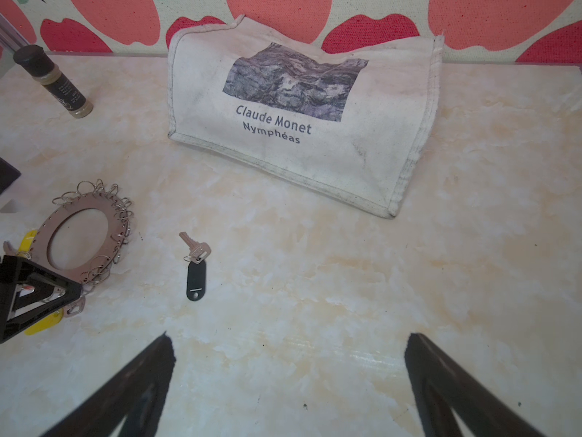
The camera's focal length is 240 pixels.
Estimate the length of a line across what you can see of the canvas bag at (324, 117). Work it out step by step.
True span ~ 35.4 cm
Endpoints: (168, 103), (430, 128)
Span in pixels = sqrt((430 - 168)**2 + (128 - 103)**2) = 263 px
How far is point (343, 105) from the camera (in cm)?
28.2
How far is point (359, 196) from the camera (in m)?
0.317
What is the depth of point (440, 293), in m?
0.263
